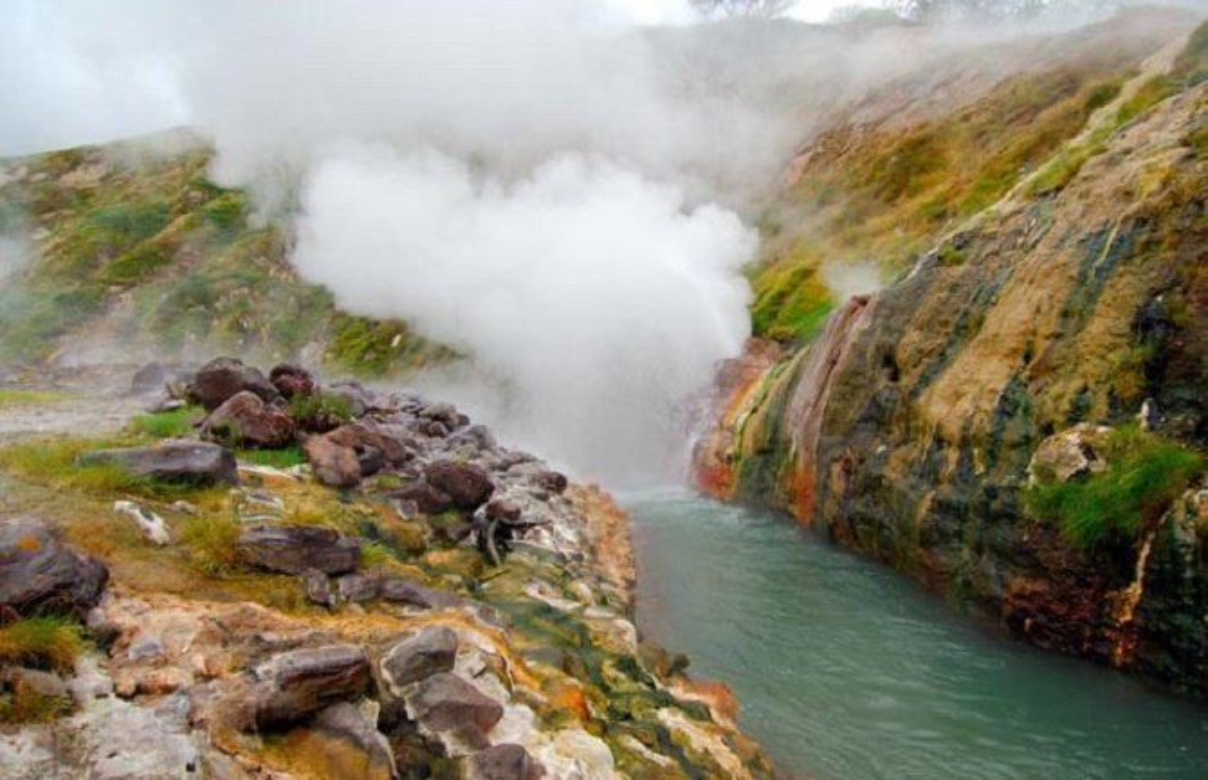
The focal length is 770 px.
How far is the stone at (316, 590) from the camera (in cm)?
596.5
